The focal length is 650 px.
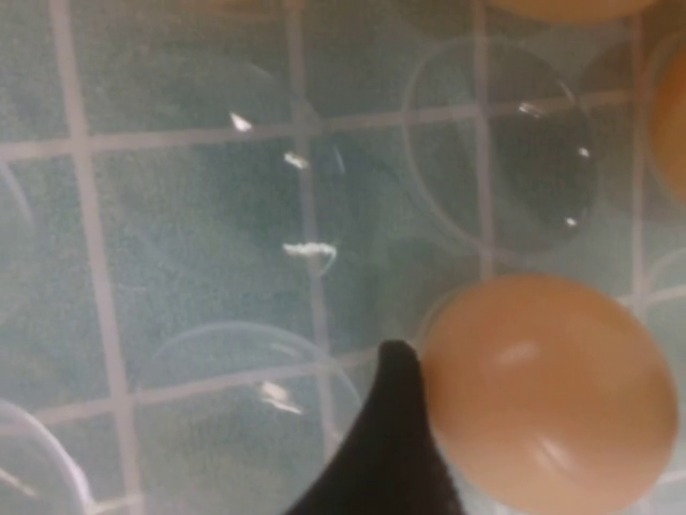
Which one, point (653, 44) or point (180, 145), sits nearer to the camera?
point (180, 145)

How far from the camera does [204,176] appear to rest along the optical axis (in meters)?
0.129

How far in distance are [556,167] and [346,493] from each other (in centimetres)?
10.5

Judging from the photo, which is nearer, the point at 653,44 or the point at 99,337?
the point at 99,337

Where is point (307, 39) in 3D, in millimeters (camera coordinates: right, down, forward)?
(-6, -46, 132)

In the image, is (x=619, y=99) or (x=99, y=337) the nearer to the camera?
(x=99, y=337)

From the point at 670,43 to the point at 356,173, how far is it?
0.078 metres

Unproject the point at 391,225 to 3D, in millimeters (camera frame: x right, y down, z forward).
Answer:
(13, -9, 142)

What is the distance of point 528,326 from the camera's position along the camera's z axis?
0.119 m

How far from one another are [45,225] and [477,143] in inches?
3.58

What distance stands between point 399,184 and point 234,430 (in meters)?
0.063

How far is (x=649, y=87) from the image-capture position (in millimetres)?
147

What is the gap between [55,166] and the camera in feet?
0.398

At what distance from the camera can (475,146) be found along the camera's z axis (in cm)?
14.5

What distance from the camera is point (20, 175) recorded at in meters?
0.120

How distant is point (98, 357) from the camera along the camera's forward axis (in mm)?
126

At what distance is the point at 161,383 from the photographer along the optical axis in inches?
5.13

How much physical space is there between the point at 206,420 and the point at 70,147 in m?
0.060

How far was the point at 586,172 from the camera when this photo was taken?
0.152 metres

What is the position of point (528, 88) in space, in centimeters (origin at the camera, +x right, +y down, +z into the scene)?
(4.3, -3.9, 14.5)
